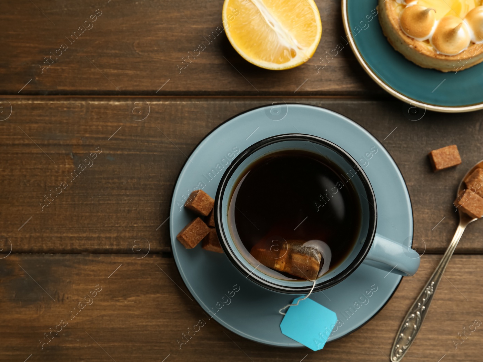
Width across the teal plate at (253, 296), please.
a: 0.10 m b: 0.15 m
Answer: b
How broad is the blue tea bag tag? (Unit: m) Round it.
Answer: 0.03 m.
Hey, how wide's the blue ceramic cup?
a: 0.13 m b: 0.09 m
Answer: b
More than 0.03 m wide: is that true of the brown sugar cube at (192, 234)?
a: Yes b: No
Answer: b
